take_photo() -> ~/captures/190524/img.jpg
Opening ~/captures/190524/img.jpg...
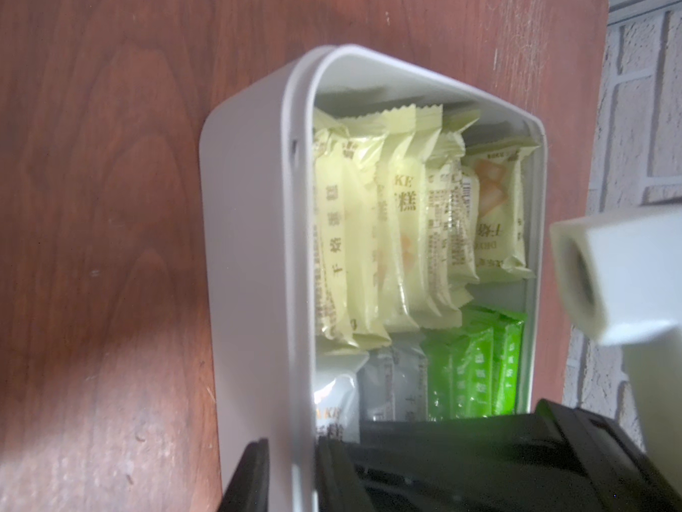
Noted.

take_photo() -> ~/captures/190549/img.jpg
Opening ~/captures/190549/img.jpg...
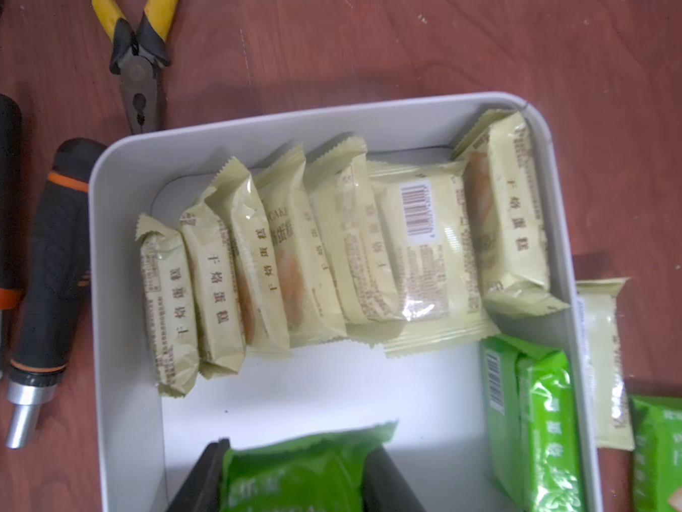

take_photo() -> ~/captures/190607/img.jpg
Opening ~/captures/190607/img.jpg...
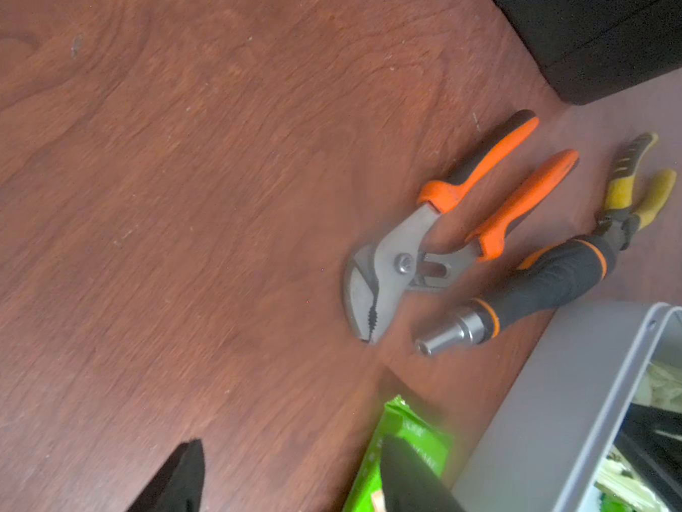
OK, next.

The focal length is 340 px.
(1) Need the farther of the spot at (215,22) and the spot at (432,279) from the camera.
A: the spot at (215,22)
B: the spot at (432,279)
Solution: B
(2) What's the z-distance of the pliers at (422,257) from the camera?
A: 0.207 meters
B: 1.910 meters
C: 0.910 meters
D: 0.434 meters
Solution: A
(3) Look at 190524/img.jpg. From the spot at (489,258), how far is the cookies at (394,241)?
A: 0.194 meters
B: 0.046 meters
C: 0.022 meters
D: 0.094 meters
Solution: D
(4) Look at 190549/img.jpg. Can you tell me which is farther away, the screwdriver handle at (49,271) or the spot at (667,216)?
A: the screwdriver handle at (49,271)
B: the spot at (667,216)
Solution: B
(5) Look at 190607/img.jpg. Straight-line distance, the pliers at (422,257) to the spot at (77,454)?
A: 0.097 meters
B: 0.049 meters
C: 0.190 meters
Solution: C
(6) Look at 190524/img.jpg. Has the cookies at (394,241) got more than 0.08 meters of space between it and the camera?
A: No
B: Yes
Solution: B
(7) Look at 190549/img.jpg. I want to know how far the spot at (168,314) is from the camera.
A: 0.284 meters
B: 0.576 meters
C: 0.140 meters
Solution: C
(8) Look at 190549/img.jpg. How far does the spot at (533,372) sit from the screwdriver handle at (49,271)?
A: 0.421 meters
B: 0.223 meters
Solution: B
